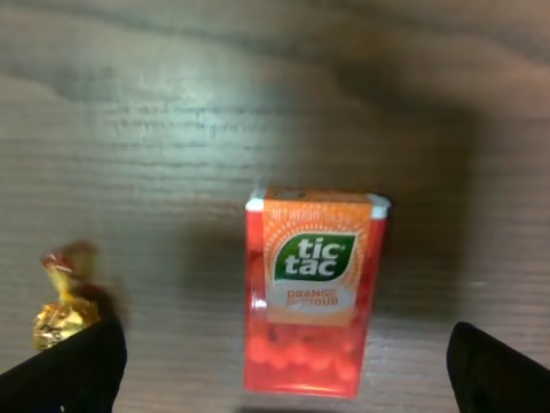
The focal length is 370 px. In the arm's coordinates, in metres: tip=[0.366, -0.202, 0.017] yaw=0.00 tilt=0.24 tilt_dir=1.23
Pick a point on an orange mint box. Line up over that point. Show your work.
Orange mint box: at (315, 230)
Spot straight below the gripper: (278, 313)
Gap right in the picture ≈ 0.011 m
Gap up in the picture ≈ 0.027 m
Picture right, in the arm's axes = (cos(yaw), sin(yaw)) = (cos(0.00), sin(0.00)) = (1.000, 0.000)
Picture up, in the arm's axes = (-sin(yaw), cos(yaw)) = (0.000, 1.000)
Move = gap right × picture right + gap up × picture up = 0.011 × (1.000, 0.000) + 0.027 × (0.000, 1.000) = (0.011, 0.027) m
Goal = tip + move = (0.366, -0.202) + (0.011, 0.027) = (0.377, -0.175) m
Distance to move = √(0.011² + 0.027²) = 0.029 m
Already lined up (within 0.02 m)? 0.029 ≥ 0.02, so no
